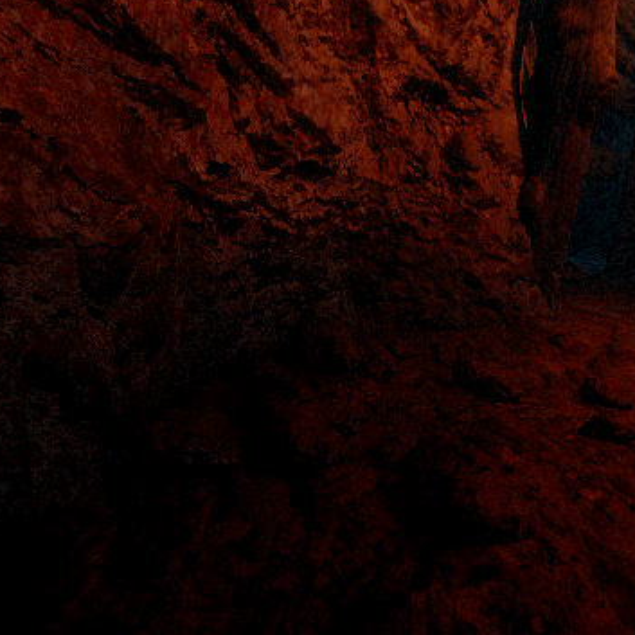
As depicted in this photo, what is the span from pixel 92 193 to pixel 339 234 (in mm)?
1312

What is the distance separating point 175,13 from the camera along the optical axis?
1.78m

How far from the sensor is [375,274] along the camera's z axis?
2840 millimetres

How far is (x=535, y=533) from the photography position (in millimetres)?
1167

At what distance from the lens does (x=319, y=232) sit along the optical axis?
2.57 m

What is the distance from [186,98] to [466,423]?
1380 mm

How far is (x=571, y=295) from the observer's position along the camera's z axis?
392cm

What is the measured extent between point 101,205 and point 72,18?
1.55 ft

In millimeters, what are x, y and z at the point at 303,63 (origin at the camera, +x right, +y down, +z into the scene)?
(-48, -984, 2275)

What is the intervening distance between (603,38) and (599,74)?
0.16m

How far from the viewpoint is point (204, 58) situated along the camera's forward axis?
1.94 metres

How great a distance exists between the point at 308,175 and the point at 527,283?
134 centimetres

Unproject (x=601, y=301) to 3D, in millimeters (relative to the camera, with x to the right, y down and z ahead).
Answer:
(1894, -105, 3723)

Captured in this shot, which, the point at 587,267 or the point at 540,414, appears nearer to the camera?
the point at 540,414

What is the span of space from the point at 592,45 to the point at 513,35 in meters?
0.38

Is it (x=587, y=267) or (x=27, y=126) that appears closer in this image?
(x=27, y=126)

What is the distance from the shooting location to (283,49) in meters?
2.18

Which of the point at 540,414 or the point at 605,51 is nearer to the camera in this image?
the point at 540,414

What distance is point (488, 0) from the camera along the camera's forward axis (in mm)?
2668

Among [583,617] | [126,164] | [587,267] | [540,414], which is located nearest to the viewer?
[583,617]

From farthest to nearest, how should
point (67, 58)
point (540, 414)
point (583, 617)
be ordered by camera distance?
point (540, 414) → point (67, 58) → point (583, 617)

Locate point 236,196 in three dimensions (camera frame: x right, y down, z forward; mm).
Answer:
(-295, -449, 2192)

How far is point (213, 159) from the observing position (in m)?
2.09
